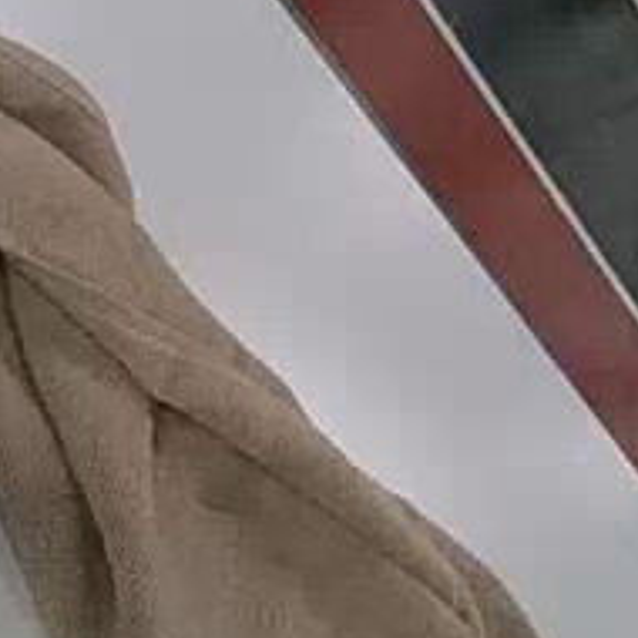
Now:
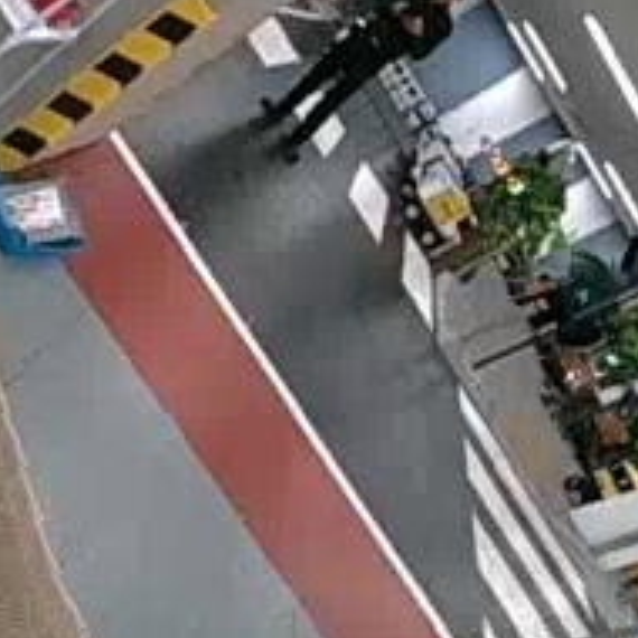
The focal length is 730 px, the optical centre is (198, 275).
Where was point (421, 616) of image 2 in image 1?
[627, 317]
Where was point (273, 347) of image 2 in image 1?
[477, 49]
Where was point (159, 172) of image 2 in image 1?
out of view
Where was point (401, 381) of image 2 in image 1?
[616, 88]
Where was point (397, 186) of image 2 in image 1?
out of view
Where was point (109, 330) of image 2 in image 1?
[311, 30]
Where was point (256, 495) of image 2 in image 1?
[465, 196]
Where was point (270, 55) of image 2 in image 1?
out of view
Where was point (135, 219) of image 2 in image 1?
out of view
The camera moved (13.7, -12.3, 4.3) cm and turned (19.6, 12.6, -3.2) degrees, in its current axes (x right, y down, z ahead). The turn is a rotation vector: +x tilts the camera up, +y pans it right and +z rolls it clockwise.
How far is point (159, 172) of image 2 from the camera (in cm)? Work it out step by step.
Same point in image 1: out of view, so can't triangulate
Depth ≈ 329.3 cm
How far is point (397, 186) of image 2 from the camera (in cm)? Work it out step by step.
Same point in image 1: out of view, so can't triangulate
Depth ≈ 897.3 cm
